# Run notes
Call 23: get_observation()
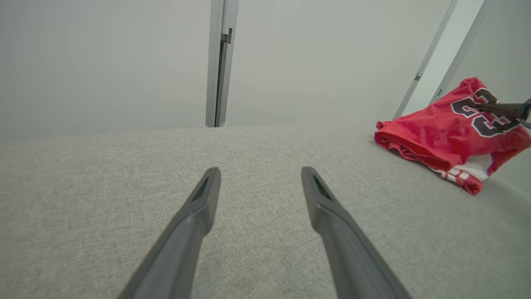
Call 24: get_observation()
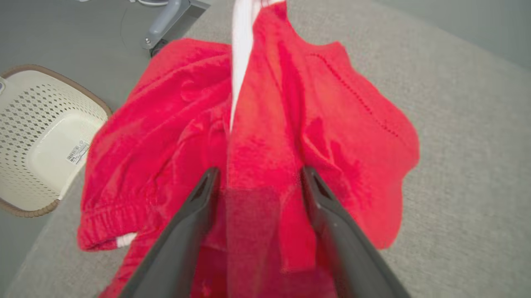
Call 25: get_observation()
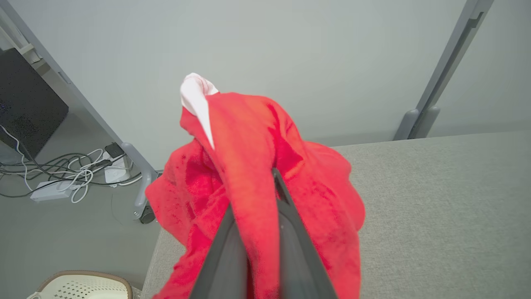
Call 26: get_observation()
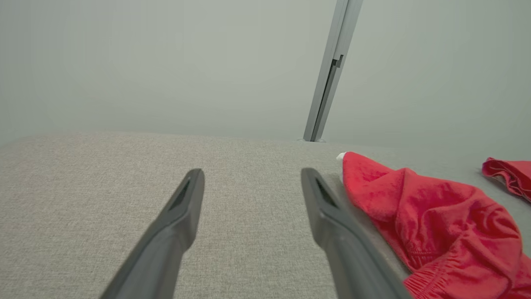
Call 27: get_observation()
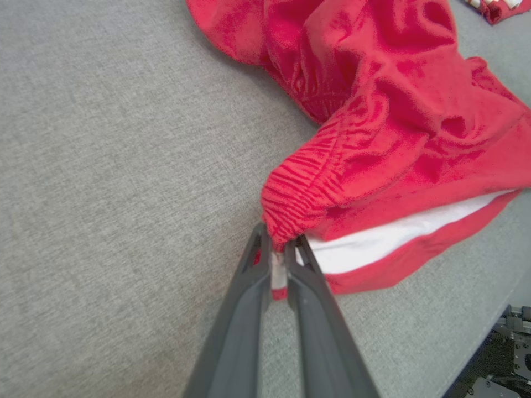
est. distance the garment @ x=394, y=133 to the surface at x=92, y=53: 18.1 centimeters
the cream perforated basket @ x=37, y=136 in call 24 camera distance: 45.9 centimeters
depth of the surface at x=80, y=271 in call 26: 18.1 centimeters
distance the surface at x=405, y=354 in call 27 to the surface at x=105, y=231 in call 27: 16.9 centimeters
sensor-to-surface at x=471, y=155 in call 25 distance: 35.4 centimeters
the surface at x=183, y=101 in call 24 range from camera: 14.1 centimeters
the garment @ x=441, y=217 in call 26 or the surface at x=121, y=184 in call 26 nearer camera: The garment @ x=441, y=217 in call 26
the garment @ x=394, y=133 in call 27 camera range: 13.4 centimeters
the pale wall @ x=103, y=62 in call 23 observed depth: 40.6 centimeters
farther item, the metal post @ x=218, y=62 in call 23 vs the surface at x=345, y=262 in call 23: The metal post @ x=218, y=62 in call 23
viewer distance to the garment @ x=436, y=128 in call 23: 32.4 centimeters
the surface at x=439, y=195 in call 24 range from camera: 13.3 centimeters
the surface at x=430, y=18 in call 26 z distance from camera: 66.9 centimeters
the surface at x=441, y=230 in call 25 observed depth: 26.7 centimeters
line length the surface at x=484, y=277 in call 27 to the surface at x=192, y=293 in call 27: 18.6 centimeters
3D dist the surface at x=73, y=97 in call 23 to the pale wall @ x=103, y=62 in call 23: 9.8 centimeters
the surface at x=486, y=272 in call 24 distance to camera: 11.8 centimeters
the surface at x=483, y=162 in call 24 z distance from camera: 14.6 centimeters
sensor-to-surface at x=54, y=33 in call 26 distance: 54.1 centimeters
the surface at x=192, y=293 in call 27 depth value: 12.8 centimeters
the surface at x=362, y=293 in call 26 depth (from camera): 5.6 centimeters
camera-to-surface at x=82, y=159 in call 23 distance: 18.8 centimeters
